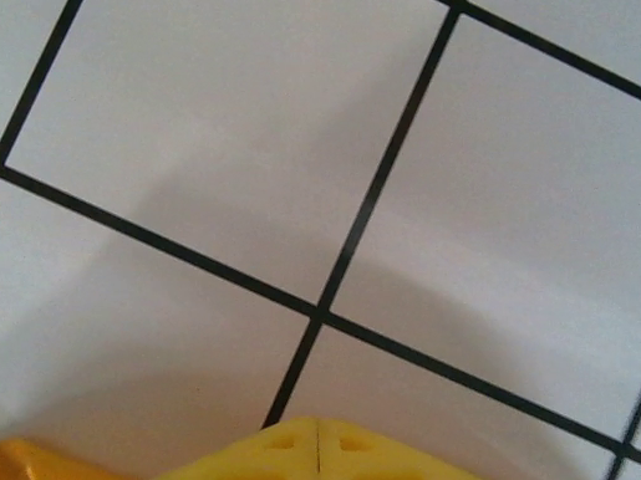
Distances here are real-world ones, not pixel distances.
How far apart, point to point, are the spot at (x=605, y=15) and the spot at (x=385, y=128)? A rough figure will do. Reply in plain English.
Close to 76 mm.
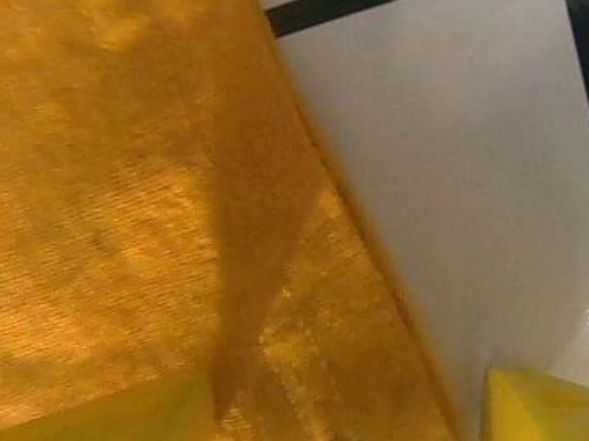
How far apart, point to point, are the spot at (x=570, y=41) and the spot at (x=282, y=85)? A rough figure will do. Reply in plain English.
Close to 38 mm.
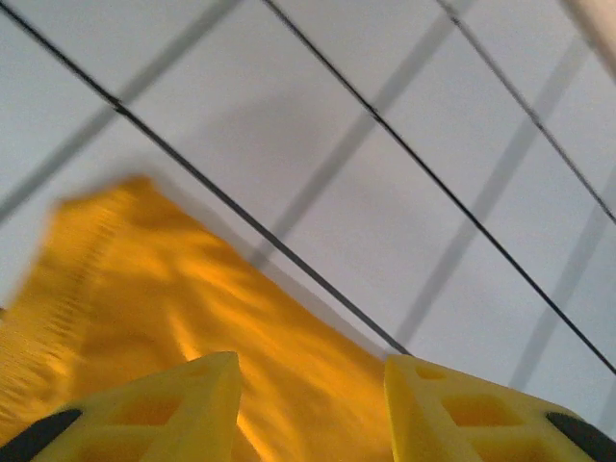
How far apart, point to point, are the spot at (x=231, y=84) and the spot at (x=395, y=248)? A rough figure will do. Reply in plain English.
Close to 132 mm.
